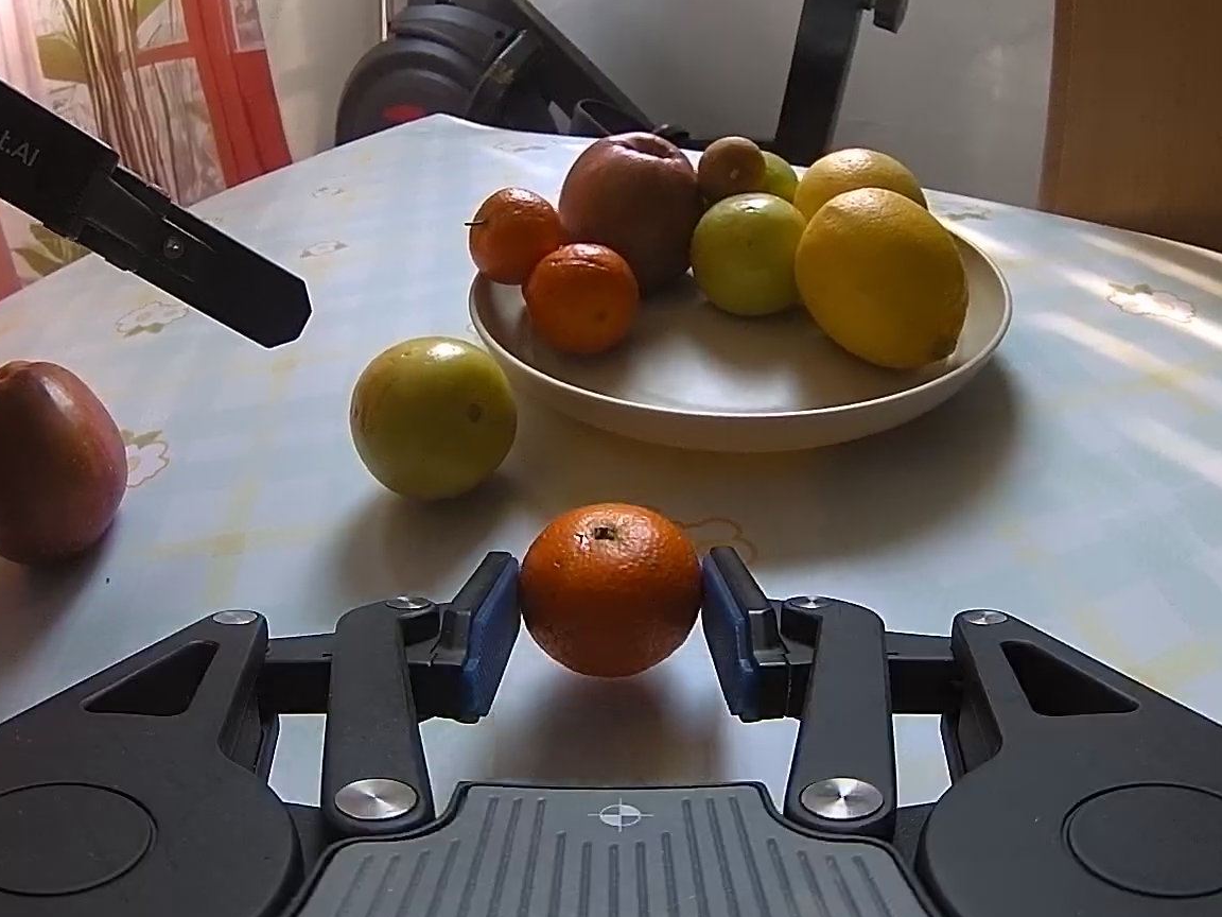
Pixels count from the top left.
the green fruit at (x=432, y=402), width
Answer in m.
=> Roughly 0.046 meters
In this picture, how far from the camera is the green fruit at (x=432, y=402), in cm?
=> Roughly 20.5 centimeters
